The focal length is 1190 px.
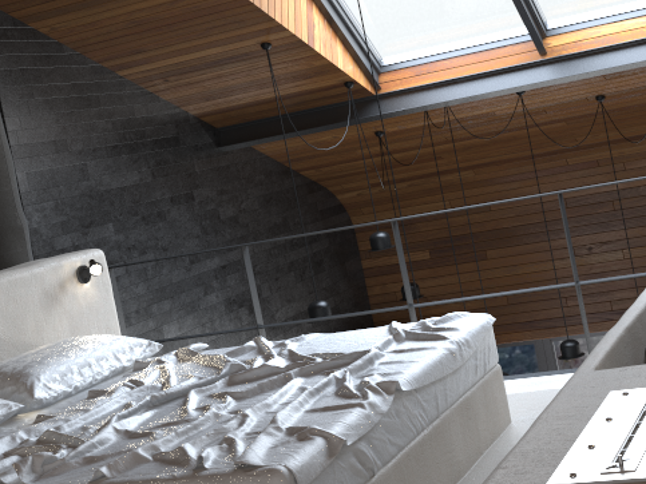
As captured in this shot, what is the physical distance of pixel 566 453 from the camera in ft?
8.89

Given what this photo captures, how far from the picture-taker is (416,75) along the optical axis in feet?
28.6

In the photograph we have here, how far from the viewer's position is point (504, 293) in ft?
20.2

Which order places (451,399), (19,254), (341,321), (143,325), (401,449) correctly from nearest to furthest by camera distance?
(401,449)
(451,399)
(19,254)
(143,325)
(341,321)

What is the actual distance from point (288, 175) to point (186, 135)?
5.20ft

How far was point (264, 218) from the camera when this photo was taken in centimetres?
991

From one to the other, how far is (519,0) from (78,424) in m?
4.93

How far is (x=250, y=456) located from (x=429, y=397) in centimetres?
94

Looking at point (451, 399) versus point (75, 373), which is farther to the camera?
point (75, 373)

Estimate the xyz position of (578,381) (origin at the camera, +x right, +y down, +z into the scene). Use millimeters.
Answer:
(723, 395, 3341)

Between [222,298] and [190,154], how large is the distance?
1125 mm

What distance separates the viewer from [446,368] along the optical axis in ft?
13.0

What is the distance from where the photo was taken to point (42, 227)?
739 centimetres

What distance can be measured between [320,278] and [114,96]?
311cm

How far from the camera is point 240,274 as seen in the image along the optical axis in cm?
943

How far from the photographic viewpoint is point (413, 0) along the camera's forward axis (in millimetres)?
8286

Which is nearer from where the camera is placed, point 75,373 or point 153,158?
point 75,373

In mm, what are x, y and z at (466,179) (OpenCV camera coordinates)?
(1304, -566, 10734)

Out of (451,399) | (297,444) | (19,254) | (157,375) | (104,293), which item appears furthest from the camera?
(19,254)

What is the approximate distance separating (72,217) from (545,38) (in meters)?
3.47

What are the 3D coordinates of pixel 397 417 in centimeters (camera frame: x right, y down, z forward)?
(23, 52, 357)

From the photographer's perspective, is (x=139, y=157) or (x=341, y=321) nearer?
(x=139, y=157)

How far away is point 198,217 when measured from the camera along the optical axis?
355 inches
